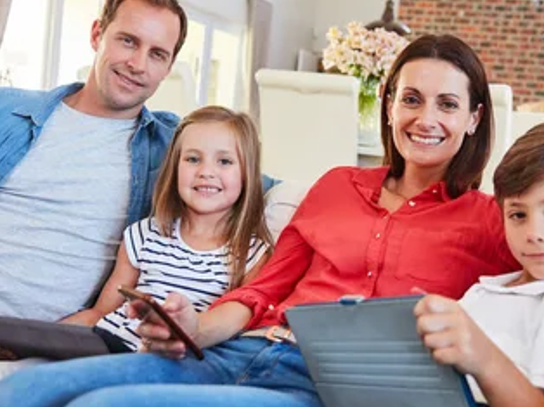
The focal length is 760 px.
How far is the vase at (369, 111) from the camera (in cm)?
397.7
